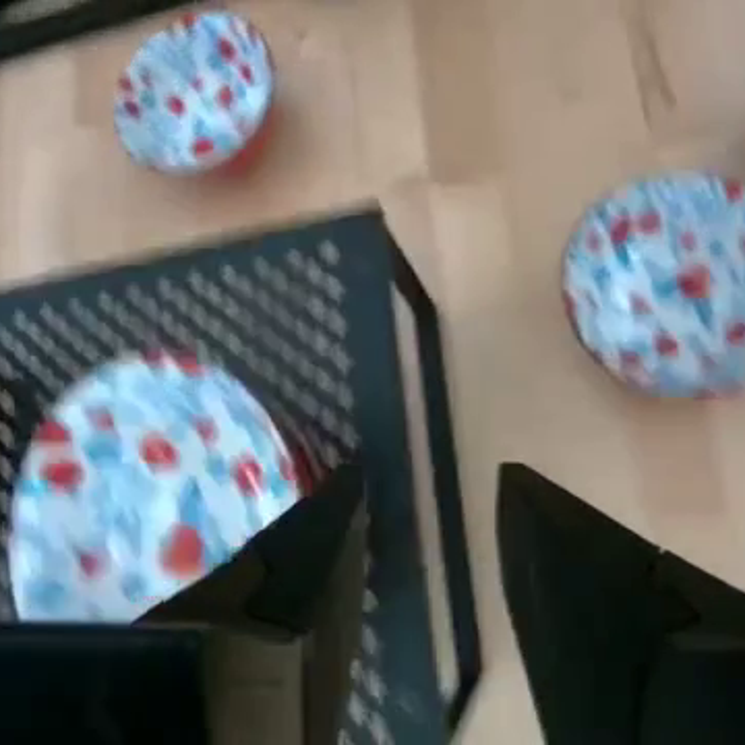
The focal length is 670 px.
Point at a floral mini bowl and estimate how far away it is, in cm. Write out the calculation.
Position in the image: (143, 510)
Endpoints: (11, 565), (256, 402)
Apparent size = √((256 − 11)² + (565 − 402)²) = 294 px
Physical size ≈ 11.1 cm
Depth = focal length × physical size ÷ apparent size = 670 × 11.1 ÷ 294 = 25.3 cm
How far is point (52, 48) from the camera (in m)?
0.571
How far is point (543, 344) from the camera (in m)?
0.417
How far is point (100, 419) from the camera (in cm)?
25.3
